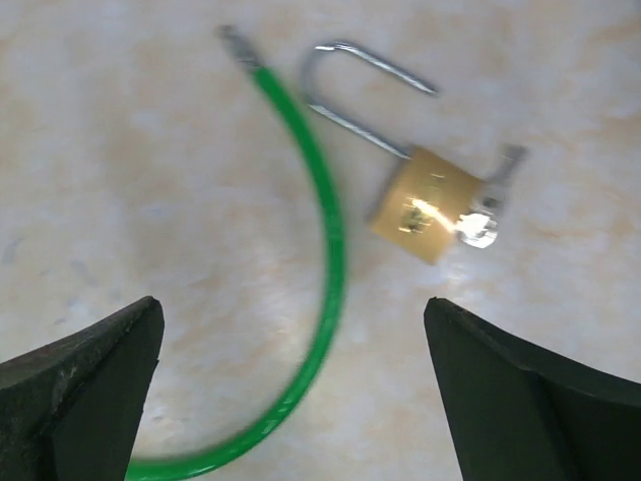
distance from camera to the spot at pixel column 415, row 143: 26.9 cm
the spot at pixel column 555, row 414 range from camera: 7.6 cm
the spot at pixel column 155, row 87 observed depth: 27.8 cm
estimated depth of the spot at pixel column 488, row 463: 10.2 cm
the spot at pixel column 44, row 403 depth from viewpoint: 7.8 cm
